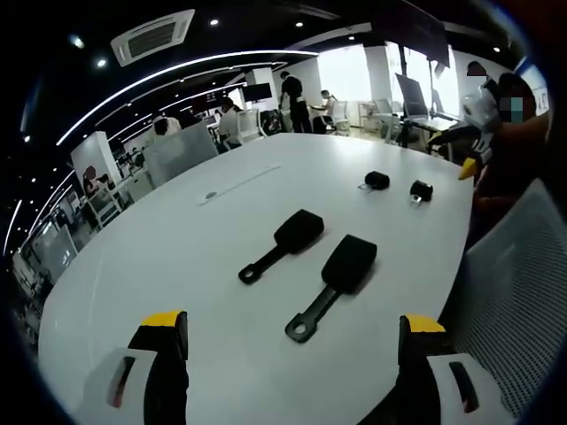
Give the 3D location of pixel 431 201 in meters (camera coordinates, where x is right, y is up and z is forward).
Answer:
(0.302, 0.053, 0.331)

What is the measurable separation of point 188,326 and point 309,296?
183 millimetres

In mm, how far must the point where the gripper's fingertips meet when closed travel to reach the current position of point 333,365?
105

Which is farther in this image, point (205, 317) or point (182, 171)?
point (182, 171)

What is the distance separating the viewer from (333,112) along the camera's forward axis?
3280 mm

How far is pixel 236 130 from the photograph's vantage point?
2.203 meters

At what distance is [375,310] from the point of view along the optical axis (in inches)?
7.68

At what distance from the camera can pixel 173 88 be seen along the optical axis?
10.808 feet

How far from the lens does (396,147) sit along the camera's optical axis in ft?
2.092

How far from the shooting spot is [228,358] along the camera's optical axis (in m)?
0.176

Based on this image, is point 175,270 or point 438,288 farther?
point 175,270

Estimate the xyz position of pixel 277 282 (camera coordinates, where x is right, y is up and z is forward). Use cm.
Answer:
(-2.2, -8.1, 25.6)

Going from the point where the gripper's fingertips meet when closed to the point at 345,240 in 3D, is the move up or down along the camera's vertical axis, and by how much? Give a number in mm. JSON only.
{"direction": "up", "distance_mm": 38}

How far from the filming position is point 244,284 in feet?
0.860

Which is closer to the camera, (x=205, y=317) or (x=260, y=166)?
(x=205, y=317)

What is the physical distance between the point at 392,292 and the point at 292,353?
144mm

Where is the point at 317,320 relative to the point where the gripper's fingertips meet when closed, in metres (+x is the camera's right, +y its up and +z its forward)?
(0.025, -0.053, 0.086)

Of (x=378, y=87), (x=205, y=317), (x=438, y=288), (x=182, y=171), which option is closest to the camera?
(x=438, y=288)

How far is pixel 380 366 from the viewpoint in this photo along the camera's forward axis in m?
0.141

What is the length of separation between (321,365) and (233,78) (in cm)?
636.5

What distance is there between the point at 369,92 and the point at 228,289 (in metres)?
4.452

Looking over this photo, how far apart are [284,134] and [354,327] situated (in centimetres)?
118.6

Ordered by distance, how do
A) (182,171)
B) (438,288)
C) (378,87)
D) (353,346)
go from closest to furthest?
(353,346) → (438,288) → (182,171) → (378,87)

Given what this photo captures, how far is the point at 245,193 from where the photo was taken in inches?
19.66

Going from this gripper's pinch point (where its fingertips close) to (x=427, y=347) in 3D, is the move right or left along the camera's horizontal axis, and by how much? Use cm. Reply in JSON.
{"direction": "right", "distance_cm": 5.8}

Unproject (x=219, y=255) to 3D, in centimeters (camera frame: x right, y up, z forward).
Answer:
(-13.4, -5.5, 32.1)

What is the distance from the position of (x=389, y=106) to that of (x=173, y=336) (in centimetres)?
284.1
